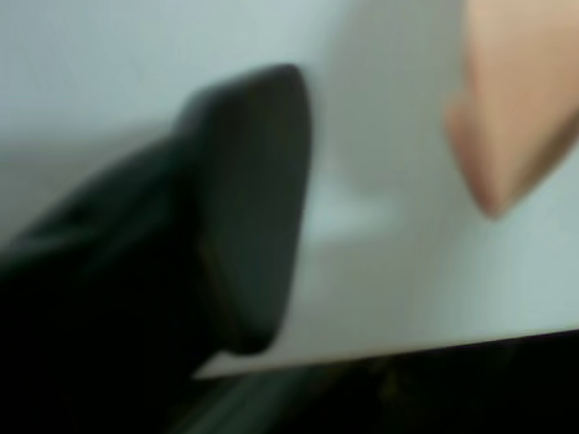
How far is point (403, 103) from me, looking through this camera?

18cm.

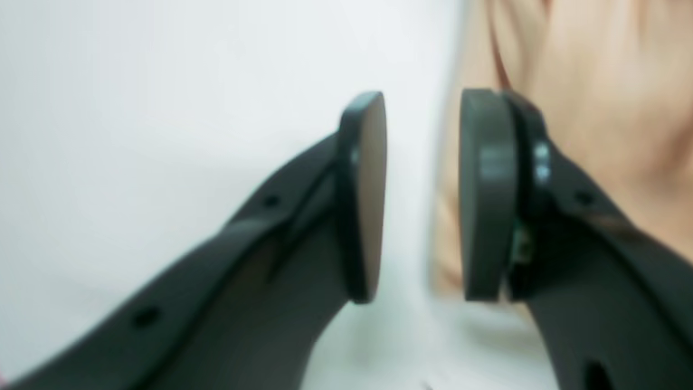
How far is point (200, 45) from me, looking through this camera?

26cm.

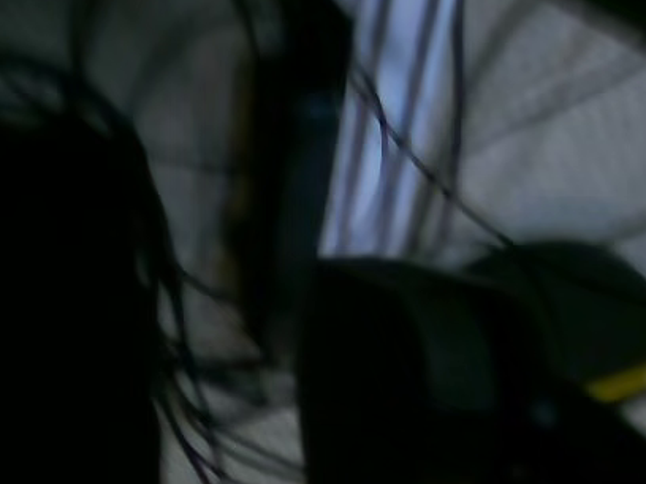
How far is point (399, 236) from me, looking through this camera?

70cm.

